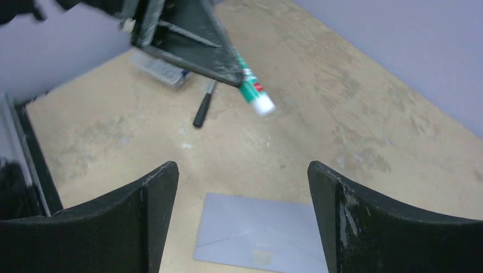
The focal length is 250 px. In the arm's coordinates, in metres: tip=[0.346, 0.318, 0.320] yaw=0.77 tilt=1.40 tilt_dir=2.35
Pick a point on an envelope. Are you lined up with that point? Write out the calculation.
Envelope: at (258, 234)
Going straight down, the gripper lands at: (252, 258)
Gap right in the image ≈ 0.011 m
Gap up in the image ≈ 0.036 m
Image right, in the arm's axes = (cos(yaw), sin(yaw)) = (cos(0.77), sin(0.77)) = (0.718, 0.696)
Image up, in the arm's axes = (-sin(yaw), cos(yaw)) = (-0.696, 0.718)
Move = gap right × image right + gap up × image up = 0.011 × (0.718, 0.696) + 0.036 × (-0.696, 0.718) = (-0.017, 0.034) m
Target = tip + move = (0.346, 0.318) + (-0.017, 0.034) = (0.329, 0.352) m
Length of the move = √((-0.017)² + 0.034²) = 0.038 m
Lined up (within 0.02 m)? 0.038 ≥ 0.02, so no
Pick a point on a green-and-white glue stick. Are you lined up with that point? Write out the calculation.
Green-and-white glue stick: at (252, 90)
Going straight down, the gripper lands at: (252, 258)
Gap right in the image ≈ 0.007 m
Gap up in the image ≈ 0.092 m
Image right, in the arm's axes = (cos(yaw), sin(yaw)) = (cos(0.77), sin(0.77)) = (0.718, 0.696)
Image up, in the arm's axes = (-sin(yaw), cos(yaw)) = (-0.696, 0.718)
Move = gap right × image right + gap up × image up = 0.007 × (0.718, 0.696) + 0.092 × (-0.696, 0.718) = (-0.059, 0.071) m
Target = tip + move = (0.346, 0.318) + (-0.059, 0.071) = (0.287, 0.389) m
Length of the move = √((-0.059)² + 0.071²) = 0.092 m
Lined up (within 0.02 m)? 0.092 ≥ 0.02, so no
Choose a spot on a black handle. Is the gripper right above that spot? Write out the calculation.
Black handle: at (201, 113)
Going straight down, the gripper lands at: (252, 258)
Gap right in the image ≈ -0.099 m
Gap up in the image ≈ 0.269 m
Image right, in the arm's axes = (cos(yaw), sin(yaw)) = (cos(0.77), sin(0.77)) = (0.718, 0.696)
Image up, in the arm's axes = (-sin(yaw), cos(yaw)) = (-0.696, 0.718)
Move = gap right × image right + gap up × image up = -0.099 × (0.718, 0.696) + 0.269 × (-0.696, 0.718) = (-0.258, 0.124) m
Target = tip + move = (0.346, 0.318) + (-0.258, 0.124) = (0.088, 0.442) m
Length of the move = √((-0.258)² + 0.124²) = 0.286 m
Lined up (within 0.02 m)? 0.286 ≥ 0.02, so no
